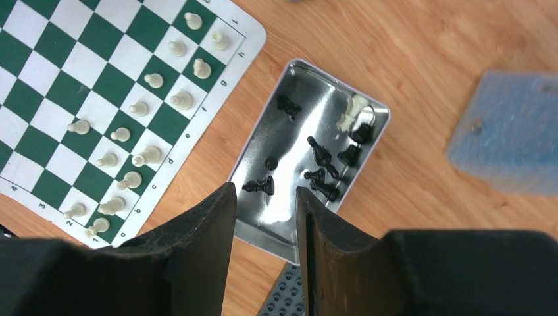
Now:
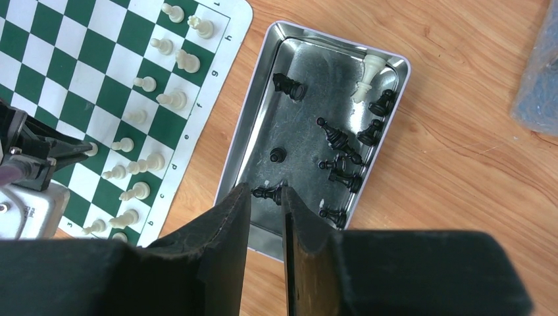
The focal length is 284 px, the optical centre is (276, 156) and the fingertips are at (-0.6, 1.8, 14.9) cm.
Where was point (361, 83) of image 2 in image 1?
[348, 116]
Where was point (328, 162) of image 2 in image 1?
[312, 174]
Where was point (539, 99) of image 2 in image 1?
[464, 150]
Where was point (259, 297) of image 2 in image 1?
[235, 281]
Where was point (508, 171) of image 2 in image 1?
[436, 194]
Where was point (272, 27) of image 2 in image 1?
[292, 63]
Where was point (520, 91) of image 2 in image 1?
[453, 140]
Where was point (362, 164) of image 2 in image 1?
[338, 179]
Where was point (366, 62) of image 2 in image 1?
[355, 100]
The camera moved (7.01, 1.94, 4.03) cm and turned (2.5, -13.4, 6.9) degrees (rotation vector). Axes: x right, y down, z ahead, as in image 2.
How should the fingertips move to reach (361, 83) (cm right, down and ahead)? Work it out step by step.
Same point in image 1: (348, 116)
Lens distortion: small
With the camera's turn undone = (348, 116) rotated by (-2.5, 13.4, -6.9) degrees = (418, 112)
Parallax in x = 418 - 361 = 57 px
Pixels from centre = 418 - 276 = 142 px
Depth = (focal length * move right - pixels from centre * move ahead) / parallax = (284 * 7.01 - 142 * 4.03) / 57 = (1990.84 - 572.26) / 57 = 1418.58 / 57 = 24.9 cm
Right of the camera = (x - centre x) * depth / focal length = (361 - 276) * 24.9 / 284 = 7.5 cm
Down from the camera = (y - centre y) * depth / focal length = (83 - 156) * 24.9 / 284 = -6.4 cm
Offset = (right, down, depth) - fingertips = (7.5, -6.4, 24.9) - (-0.6, 1.8, 14.9) = (8.1, -8.2, 10.0) cm
Between the fingers? no
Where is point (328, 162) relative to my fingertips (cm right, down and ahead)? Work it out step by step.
Same point in image 1: (312, 174)
Lens distortion: small
With the camera's turn undone = (312, 174) rotated by (-2.5, 13.4, -6.9) degrees = (386, 179)
Parallax in x = 386 - 328 = 58 px
Pixels from centre = 386 - 276 = 110 px
Depth = (focal length * move right - pixels from centre * move ahead) / parallax = (284 * 7.01 - 110 * 4.03) / 58 = (1990.84 - 443.3) / 58 = 1547.54 / 58 = 26.7 cm
Right of the camera = (x - centre x) * depth / focal length = (328 - 276) * 26.7 / 284 = 4.9 cm
Down from the camera = (y - centre y) * depth / focal length = (162 - 156) * 26.7 / 284 = 0.6 cm
Offset = (right, down, depth) - fingertips = (4.9, 0.6, 26.7) - (-0.6, 1.8, 14.9) = (5.5, -1.2, 11.8) cm
Between the fingers? no
